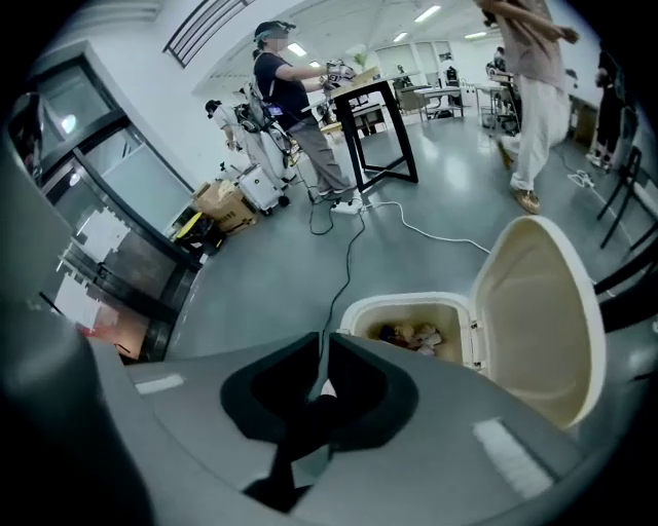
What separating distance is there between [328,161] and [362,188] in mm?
334

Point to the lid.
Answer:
[535,318]

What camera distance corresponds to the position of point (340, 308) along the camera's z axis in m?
0.736

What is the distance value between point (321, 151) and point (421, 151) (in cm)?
102.4

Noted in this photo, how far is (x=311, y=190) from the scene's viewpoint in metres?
1.615

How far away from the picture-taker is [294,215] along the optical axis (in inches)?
57.30

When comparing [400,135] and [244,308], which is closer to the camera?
[400,135]

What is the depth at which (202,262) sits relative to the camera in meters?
1.900

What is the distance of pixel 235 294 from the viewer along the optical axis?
3.855 ft

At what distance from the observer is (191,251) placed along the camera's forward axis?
5.847 ft

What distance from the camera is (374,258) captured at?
0.805m

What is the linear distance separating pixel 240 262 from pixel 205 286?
2.064ft

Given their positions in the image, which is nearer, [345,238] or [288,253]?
[345,238]

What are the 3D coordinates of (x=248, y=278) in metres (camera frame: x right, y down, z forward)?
(-0.637, 0.176, 1.211)

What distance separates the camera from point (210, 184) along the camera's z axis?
1.648 metres

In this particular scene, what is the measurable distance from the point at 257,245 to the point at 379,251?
115.6cm

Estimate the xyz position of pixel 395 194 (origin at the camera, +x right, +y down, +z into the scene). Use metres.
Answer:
(0.495, -0.445, 0.999)

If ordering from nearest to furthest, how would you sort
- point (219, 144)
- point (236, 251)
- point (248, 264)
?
point (248, 264) → point (236, 251) → point (219, 144)
